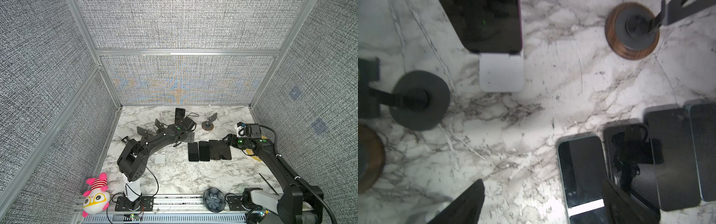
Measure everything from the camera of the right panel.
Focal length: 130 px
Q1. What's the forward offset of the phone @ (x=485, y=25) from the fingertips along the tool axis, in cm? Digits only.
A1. 9.2

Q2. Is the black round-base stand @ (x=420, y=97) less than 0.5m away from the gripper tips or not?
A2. yep

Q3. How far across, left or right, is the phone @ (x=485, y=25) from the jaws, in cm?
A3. left 5.6

